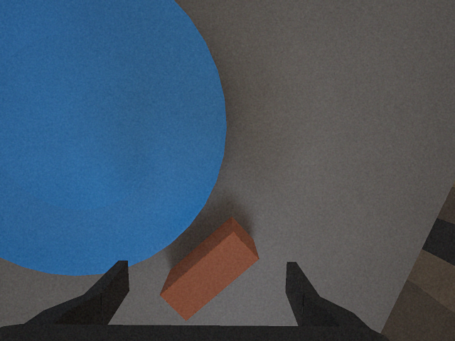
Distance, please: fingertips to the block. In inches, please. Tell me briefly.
Something like 1.2 inches.

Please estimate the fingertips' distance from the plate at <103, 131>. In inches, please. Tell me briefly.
About 5.2 inches.

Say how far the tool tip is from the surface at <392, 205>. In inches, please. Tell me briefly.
The gap is 6.4 inches.

